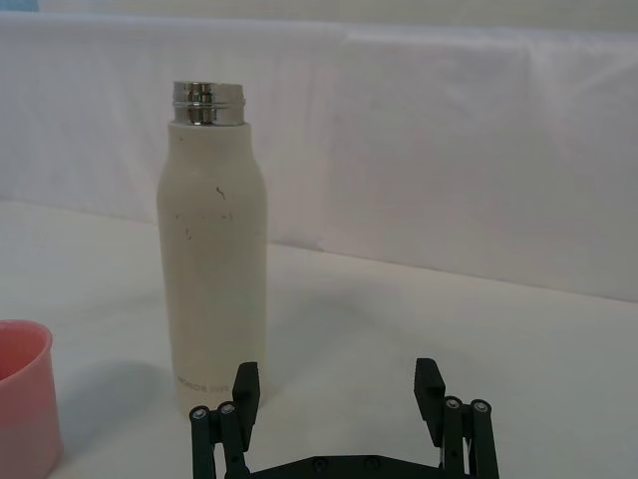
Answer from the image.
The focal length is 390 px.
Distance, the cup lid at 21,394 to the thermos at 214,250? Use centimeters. Roughly 12.0 cm.
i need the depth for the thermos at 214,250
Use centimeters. The thermos at 214,250 sits about 22.2 cm away.
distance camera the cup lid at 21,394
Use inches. Estimated at 7.8 in.
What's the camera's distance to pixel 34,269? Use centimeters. 50.9 cm or so.
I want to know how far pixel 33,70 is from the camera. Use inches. Close to 23.0 in.
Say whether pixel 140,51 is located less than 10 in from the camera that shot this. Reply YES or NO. NO
